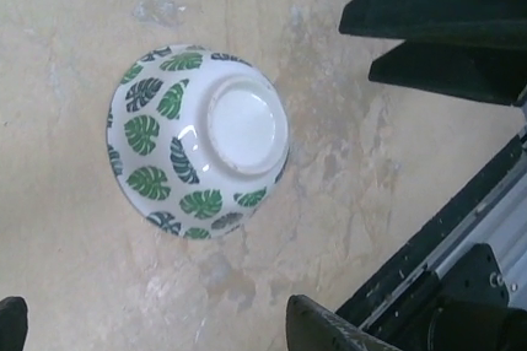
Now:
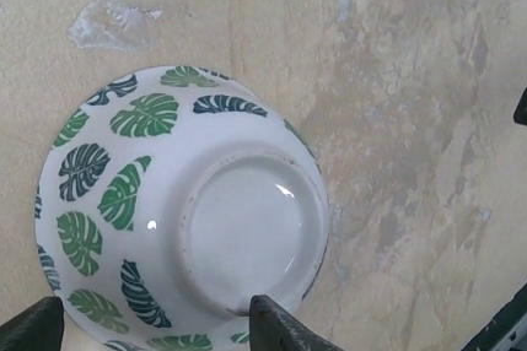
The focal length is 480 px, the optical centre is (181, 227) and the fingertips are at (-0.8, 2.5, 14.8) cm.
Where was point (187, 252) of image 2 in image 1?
[212, 128]
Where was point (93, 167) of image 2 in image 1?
[152, 89]
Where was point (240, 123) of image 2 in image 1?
[237, 66]
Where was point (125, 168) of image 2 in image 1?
[174, 86]
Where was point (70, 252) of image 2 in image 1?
[134, 142]
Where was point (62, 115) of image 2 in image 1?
[126, 63]
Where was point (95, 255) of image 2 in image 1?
[153, 138]
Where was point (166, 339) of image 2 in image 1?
[194, 194]
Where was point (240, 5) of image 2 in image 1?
[232, 9]
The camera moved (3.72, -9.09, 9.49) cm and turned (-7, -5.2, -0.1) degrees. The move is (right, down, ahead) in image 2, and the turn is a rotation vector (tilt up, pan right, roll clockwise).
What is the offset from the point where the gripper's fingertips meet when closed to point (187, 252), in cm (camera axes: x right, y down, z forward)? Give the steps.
Match in image 1: (212, 128)
Lens distortion: small
With the camera's turn undone = (212, 128) rotated by (7, 5.2, 0.1) degrees = (258, 64)
Disparity in y = 64 - 252 = -188 px
Pixels from centre = 64 - 227 = -163 px
Depth = (focal length · move down - pixels from centre · move ahead) / disparity = (480 · (-9.09) - (-163) · 9.49) / (-188) = (-4363.2 - (-1546.87)) / (-188) = -2816.33 / (-188) = 15.0 cm
Right of the camera = (x - centre x) · depth / focal length = (187 - 181) · 15.0 / 480 = 0.2 cm
Down from the camera = (y - centre y) · depth / focal length = (252 - 227) · 15.0 / 480 = 0.8 cm
Offset = (right, down, depth) - fingertips = (0.2, 0.8, 15.0) - (-0.8, 2.5, 14.8) = (1.0, -1.7, 0.2) cm
Is that point where the fingertips would close? maybe
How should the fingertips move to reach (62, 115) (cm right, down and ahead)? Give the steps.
Match in image 1: (126, 63)
Lens distortion: small
With the camera's turn undone = (126, 63) rotated by (7, 5.2, 0.1) degrees = (169, -4)
Disparity in y = -4 - 115 = -119 px
Pixels from centre = -4 - 227 = -231 px
Depth = (focal length · move down - pixels from centre · move ahead) / disparity = (480 · (-9.09) - (-231) · 9.49) / (-119) = (-4363.2 - (-2192.19)) / (-119) = -2171.01 / (-119) = 18.2 cm
Right of the camera = (x - centre x) · depth / focal length = (62 - 181) · 18.2 / 480 = -4.5 cm
Down from the camera = (y - centre y) · depth / focal length = (115 - 227) · 18.2 / 480 = -4.2 cm
Offset = (right, down, depth) - fingertips = (-4.5, -4.2, 18.2) - (-0.8, 2.5, 14.8) = (-3.7, -6.7, 3.4) cm
Is that point where the fingertips would close? no
